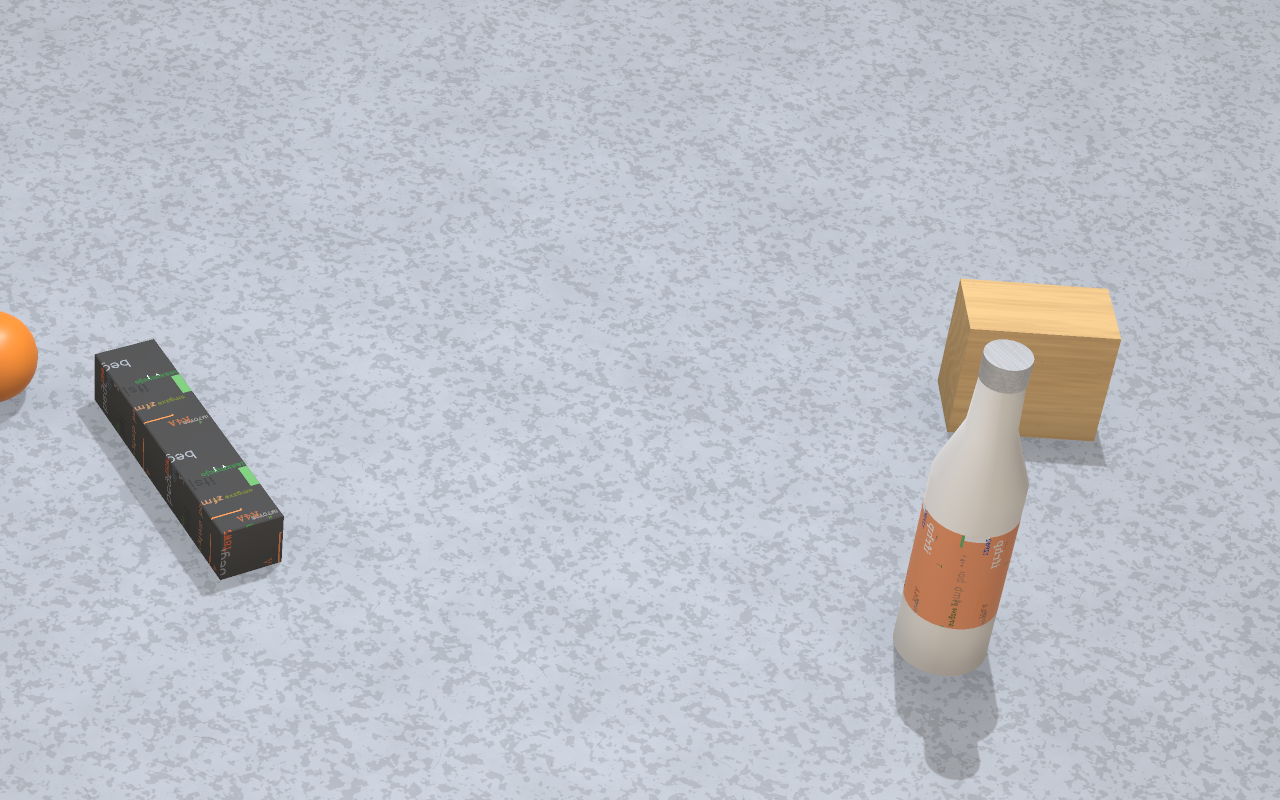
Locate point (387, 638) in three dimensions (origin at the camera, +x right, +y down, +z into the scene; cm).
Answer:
(-15.5, 14.6, 184.1)

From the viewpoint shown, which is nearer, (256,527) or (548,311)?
(256,527)

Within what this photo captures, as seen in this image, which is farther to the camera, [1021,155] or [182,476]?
[1021,155]

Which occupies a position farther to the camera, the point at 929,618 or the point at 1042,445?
the point at 1042,445

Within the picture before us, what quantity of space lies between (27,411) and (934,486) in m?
0.60

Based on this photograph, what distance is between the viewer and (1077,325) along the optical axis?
2.03 m

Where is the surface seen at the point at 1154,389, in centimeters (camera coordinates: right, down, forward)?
(36.5, -0.7, 213.0)

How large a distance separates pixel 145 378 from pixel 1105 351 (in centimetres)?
64.1

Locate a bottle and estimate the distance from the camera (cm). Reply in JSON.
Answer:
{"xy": [968, 524], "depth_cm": 179.5}

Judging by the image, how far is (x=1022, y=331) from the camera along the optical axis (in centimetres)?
201.4

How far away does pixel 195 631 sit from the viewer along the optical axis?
1826mm

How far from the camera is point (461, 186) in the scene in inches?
87.78

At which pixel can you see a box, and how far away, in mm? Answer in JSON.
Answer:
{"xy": [188, 459], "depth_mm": 1890}

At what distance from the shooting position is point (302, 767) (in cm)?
174.8

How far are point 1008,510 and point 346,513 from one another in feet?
1.41

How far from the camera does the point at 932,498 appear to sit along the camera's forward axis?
1.81m

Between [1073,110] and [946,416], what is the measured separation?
1.448 feet

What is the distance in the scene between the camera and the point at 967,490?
1.78 meters

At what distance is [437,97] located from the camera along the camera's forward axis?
91.35 inches
